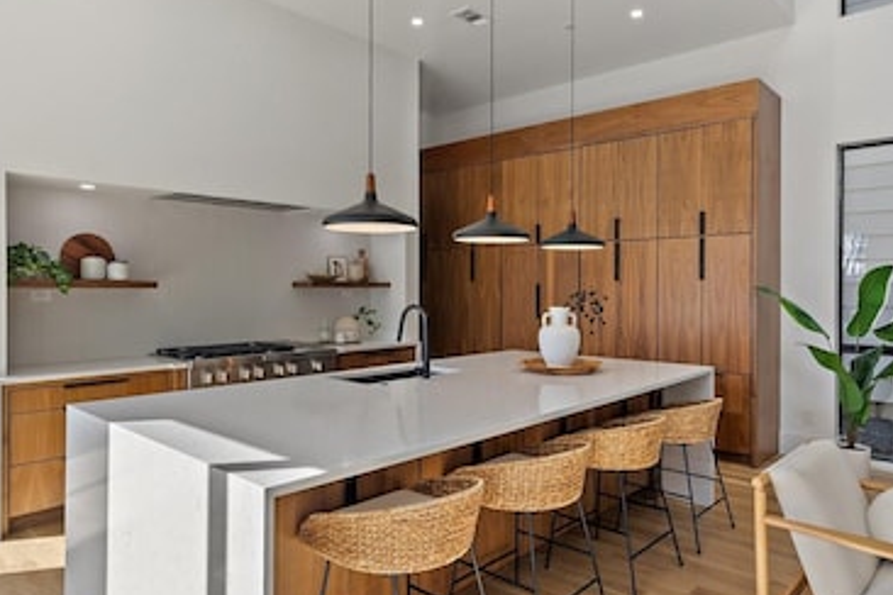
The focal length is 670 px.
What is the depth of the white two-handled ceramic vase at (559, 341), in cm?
362.5
